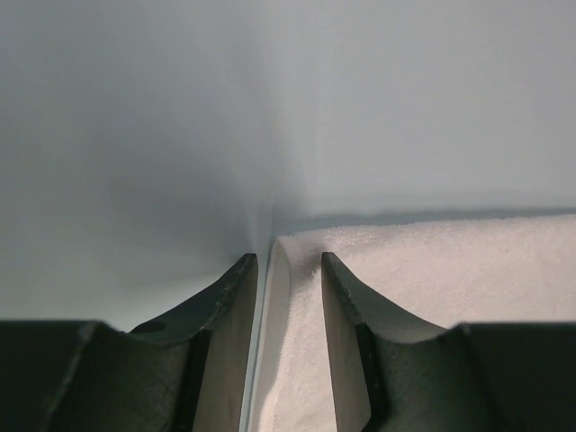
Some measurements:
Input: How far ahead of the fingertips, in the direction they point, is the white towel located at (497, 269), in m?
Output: 0.041 meters
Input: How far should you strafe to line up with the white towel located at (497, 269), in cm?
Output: Right 14.0 centimeters
